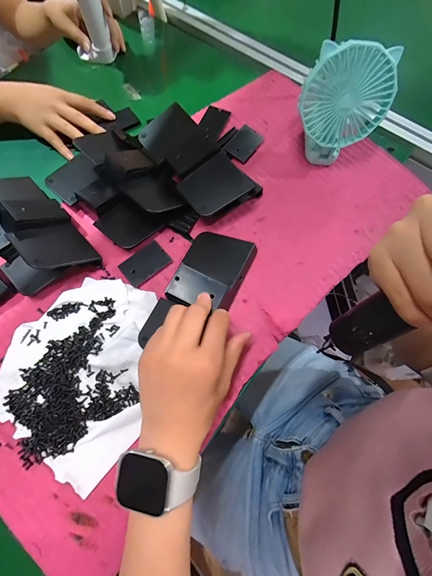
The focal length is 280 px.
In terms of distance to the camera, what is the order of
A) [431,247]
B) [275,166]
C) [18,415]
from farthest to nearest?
[275,166]
[18,415]
[431,247]

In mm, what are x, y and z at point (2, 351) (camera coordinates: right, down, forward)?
(-231, 68, 303)

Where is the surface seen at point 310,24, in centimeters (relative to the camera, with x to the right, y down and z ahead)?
(30.9, -86.5, 91.7)

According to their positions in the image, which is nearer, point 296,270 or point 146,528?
point 146,528

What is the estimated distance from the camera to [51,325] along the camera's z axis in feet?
1.02

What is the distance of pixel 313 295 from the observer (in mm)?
327

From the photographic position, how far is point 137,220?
0.35m

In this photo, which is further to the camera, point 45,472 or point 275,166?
point 275,166

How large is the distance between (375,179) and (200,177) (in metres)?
0.24

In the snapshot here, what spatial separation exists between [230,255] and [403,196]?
252 mm

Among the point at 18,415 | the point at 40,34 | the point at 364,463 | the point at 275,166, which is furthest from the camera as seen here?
the point at 40,34

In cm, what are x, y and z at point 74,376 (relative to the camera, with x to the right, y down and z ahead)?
(-14.8, 9.3, 29.2)

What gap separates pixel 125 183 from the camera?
0.32 meters

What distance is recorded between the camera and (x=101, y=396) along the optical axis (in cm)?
28.7

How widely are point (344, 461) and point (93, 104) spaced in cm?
53.6

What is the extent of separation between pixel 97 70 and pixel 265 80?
28.1 cm

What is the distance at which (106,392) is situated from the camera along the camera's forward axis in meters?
0.29

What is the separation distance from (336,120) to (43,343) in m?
0.42

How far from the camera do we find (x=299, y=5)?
35.88 inches

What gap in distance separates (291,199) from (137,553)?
38.9cm

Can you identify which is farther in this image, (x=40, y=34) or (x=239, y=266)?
(x=40, y=34)

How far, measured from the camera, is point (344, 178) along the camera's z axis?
0.39 m

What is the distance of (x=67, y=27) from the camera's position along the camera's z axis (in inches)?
17.80
